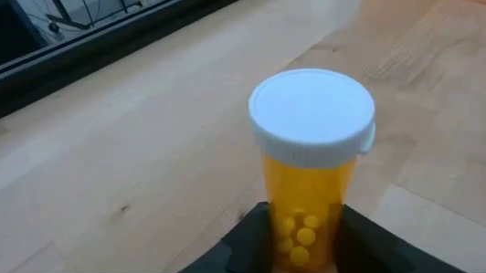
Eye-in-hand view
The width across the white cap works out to 1 inch.
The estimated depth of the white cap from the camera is 2 inches.
